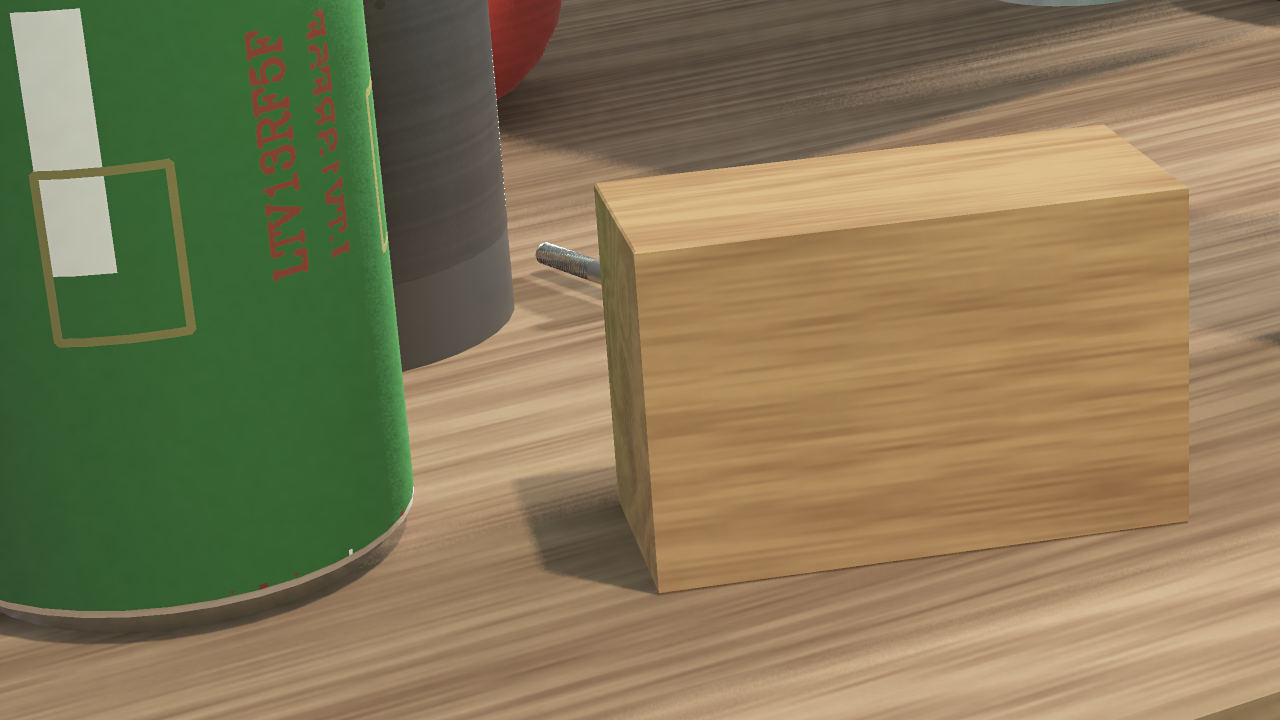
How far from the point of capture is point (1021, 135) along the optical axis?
0.38 m

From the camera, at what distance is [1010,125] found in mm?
555

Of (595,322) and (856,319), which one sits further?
(595,322)

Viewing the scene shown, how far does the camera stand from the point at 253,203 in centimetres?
33.8

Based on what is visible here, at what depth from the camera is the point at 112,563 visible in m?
0.35

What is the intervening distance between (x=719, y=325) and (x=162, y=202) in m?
0.07

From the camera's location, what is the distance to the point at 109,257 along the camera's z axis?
13.12 inches

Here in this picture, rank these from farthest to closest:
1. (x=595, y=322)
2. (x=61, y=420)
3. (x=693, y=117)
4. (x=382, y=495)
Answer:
1. (x=693, y=117)
2. (x=595, y=322)
3. (x=382, y=495)
4. (x=61, y=420)

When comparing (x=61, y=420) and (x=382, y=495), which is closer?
(x=61, y=420)

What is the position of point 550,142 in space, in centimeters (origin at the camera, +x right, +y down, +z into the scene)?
(-1.9, -4.5, 56.7)

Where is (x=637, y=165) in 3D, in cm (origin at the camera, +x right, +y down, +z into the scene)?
(-0.1, -3.9, 54.6)

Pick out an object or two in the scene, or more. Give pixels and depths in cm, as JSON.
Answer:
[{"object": "block", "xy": [896, 354], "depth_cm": 34.9}]

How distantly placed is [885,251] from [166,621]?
0.10 metres

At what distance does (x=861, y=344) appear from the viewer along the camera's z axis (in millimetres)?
347

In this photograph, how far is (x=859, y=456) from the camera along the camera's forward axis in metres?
0.35

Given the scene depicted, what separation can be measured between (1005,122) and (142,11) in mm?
268

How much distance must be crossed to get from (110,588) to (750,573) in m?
0.08

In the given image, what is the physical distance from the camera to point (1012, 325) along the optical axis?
35.0 cm
